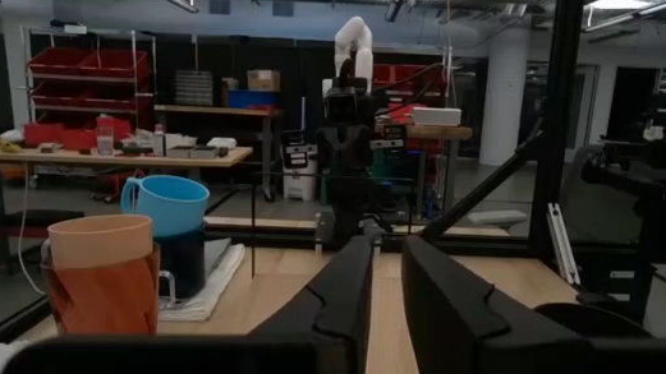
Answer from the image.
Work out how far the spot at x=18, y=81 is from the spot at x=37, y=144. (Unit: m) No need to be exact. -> Roughly 3.4 meters in a straight line.
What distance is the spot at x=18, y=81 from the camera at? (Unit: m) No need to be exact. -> About 5.0 meters from the camera.
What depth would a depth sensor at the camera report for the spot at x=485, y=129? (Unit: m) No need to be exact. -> It's roughly 5.1 meters from the lens.
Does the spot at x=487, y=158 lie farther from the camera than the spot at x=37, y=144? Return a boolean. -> True
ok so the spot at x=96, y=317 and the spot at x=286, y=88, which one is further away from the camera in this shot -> My answer is the spot at x=286, y=88.
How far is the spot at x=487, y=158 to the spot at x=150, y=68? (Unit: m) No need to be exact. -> Close to 4.2 meters.
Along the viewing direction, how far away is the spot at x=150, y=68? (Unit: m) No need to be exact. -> 4.7 meters from the camera.
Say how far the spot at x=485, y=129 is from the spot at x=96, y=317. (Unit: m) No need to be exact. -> About 5.3 meters, straight-line.
